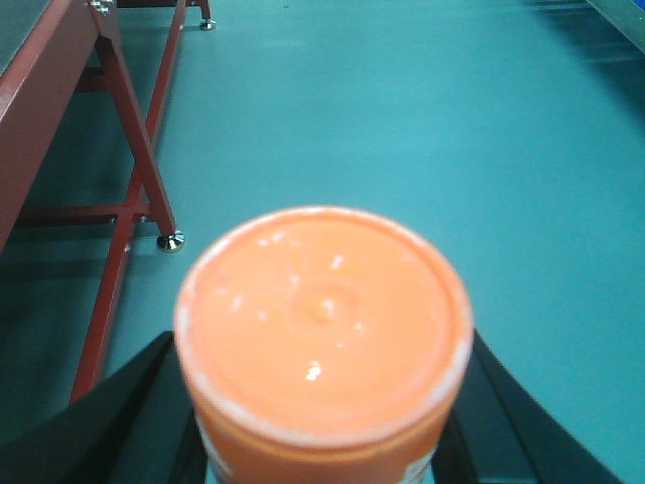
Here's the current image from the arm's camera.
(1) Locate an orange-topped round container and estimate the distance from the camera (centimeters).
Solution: column 323, row 313, 10 centimeters
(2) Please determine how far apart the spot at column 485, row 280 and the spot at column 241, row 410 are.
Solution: Estimated: 136 centimeters.
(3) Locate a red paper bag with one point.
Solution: I don't see the red paper bag anywhere in the frame.
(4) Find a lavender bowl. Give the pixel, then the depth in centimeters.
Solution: This photo doesn't show any lavender bowl.
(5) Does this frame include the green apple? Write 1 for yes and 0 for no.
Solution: 0
